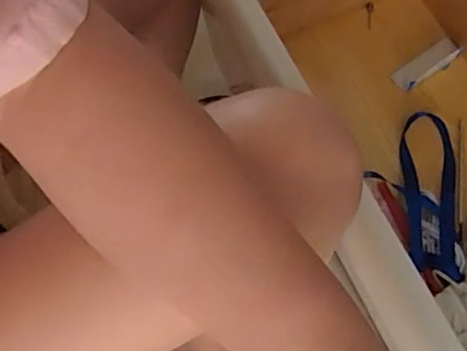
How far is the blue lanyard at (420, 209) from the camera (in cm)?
56.7
